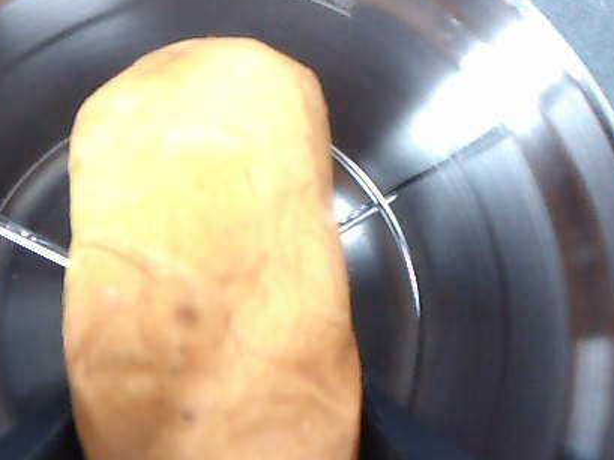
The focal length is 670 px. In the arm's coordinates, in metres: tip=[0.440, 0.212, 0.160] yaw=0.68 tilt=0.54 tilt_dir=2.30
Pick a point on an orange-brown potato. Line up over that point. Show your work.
Orange-brown potato: at (206, 290)
Going straight down, the gripper lands at: (221, 405)
Error right in the image ≈ -0.003 m
Error up in the image ≈ 0.018 m
Image right, in the arm's axes = (cos(yaw), sin(yaw)) = (cos(0.68), sin(0.68)) = (0.778, 0.629)
Image up, in the arm's axes = (-sin(yaw), cos(yaw)) = (-0.629, 0.778)
Move = error right · image right + error up · image up = -0.003 · (0.778, 0.629) + 0.018 · (-0.629, 0.778) = (-0.014, 0.012) m
New position = tip + move = (0.440, 0.212) + (-0.014, 0.012) = (0.426, 0.224) m
Length of the move = √((-0.014)² + 0.012²) = 0.018 m
Lined up to begin with (within 0.02 m)? 0.018 < 0.02, so yes
